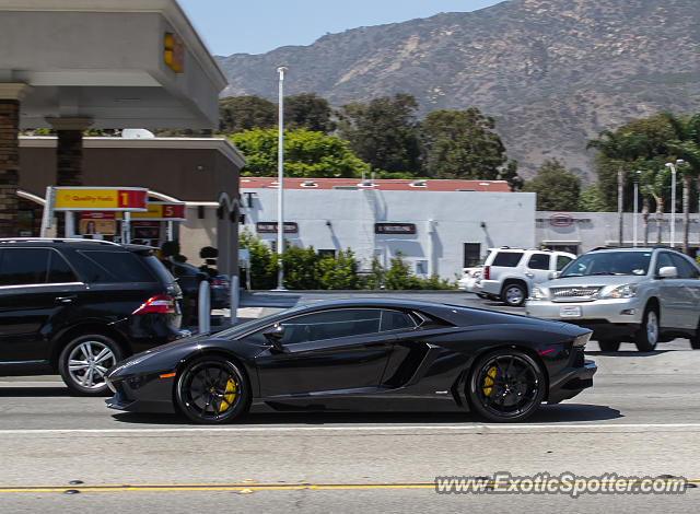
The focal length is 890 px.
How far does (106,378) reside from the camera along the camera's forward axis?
29.0ft

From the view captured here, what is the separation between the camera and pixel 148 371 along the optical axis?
8.34m

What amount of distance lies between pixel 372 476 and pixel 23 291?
5678 millimetres

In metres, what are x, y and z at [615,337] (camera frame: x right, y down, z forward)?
(4.17, 1.26, 13.95)

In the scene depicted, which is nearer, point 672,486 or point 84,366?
point 672,486

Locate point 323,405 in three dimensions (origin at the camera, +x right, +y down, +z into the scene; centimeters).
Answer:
(-25, 139, 834)

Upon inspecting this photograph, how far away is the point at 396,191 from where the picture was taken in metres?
48.6

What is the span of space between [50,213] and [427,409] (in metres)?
10.5

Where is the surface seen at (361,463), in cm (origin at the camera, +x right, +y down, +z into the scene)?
(9, 161, 693)

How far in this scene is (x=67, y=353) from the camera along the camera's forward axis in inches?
407

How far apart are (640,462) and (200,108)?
14221mm

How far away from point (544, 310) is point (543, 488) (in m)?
8.11

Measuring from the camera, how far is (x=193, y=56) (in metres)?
18.0

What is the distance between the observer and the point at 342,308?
27.9ft

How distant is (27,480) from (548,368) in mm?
4701

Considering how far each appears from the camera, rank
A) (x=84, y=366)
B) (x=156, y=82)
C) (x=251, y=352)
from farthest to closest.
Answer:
(x=156, y=82)
(x=84, y=366)
(x=251, y=352)

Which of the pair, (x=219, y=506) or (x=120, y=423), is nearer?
(x=219, y=506)

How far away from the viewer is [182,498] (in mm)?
5934

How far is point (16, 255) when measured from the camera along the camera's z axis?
414 inches

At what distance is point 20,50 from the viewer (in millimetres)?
15047

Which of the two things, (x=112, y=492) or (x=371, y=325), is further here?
(x=371, y=325)

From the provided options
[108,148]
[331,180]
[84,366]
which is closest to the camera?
[84,366]

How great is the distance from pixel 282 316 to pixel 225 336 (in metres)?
0.57
